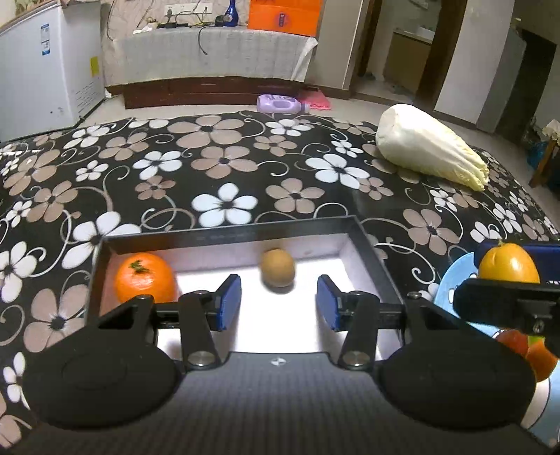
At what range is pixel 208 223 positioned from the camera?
0.720 ft

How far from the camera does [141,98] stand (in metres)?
1.40

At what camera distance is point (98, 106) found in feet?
4.78

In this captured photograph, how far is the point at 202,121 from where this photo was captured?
0.36m

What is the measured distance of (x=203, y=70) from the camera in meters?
1.35

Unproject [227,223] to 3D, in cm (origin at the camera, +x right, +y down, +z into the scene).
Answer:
(-4.5, 0.3, 22.2)

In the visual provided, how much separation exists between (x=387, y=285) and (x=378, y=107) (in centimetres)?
234.7

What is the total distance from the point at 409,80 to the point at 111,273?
11.093 ft

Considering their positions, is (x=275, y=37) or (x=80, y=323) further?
(x=275, y=37)

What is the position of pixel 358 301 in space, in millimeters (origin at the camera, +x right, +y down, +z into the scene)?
(32, 33, 100)

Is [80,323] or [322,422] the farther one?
[80,323]

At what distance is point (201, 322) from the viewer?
79 mm

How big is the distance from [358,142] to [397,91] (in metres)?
3.04

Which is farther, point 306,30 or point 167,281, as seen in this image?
point 306,30

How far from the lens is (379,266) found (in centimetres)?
15.6

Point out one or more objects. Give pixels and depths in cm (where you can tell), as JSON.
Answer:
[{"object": "small brown fruit", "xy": [278, 268], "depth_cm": 16.5}, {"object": "white floor", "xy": [348, 107], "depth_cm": 187.1}, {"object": "purple bottle", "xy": [278, 104], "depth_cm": 145.3}, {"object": "covered TV bench", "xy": [210, 53], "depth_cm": 127.1}, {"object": "orange", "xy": [508, 263]}, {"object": "tangerine", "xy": [145, 282], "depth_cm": 13.3}]

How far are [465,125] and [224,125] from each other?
10.383 feet

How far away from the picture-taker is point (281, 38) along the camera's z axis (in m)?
1.27
